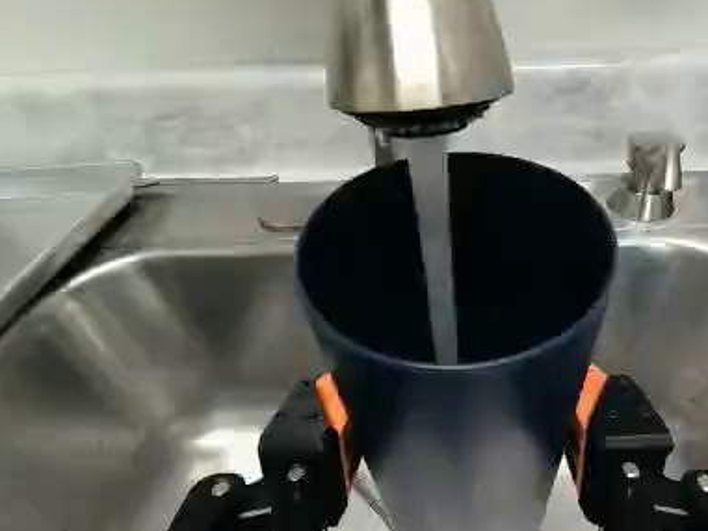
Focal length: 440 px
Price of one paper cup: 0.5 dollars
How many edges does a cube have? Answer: Twelve edges
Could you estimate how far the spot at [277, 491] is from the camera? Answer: 4.8 inches
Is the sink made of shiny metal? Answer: Yes, the sink has a shiny metal surface.
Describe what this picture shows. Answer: A black gripper with orange pads holds a dark blue cup under running water from a faucet over a metal sink.
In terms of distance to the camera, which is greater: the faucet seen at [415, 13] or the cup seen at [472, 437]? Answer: the faucet
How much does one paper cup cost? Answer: One paper cup costs 0.5 dollars.
